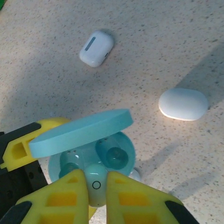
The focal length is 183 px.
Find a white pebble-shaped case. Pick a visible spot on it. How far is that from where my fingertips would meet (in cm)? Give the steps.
Where the fingertips would meet: at (97, 181), depth: about 9.3 cm
White pebble-shaped case: at (182, 104), depth: about 23.5 cm
Ahead = object depth - fingertip depth = 23.5 - 9.3 = 14.2 cm
Right of the fingertips: about 11.2 cm
Down from the fingertips: about -4.7 cm
Straight-line distance = sqrt(ahead^2 + right^2 + down^2) = sqrt(14.2^2 + 11.2^2 + (-4.7)^2) = 18.7 cm
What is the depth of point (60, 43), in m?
0.35
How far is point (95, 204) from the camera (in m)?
0.09
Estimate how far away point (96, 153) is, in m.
0.11
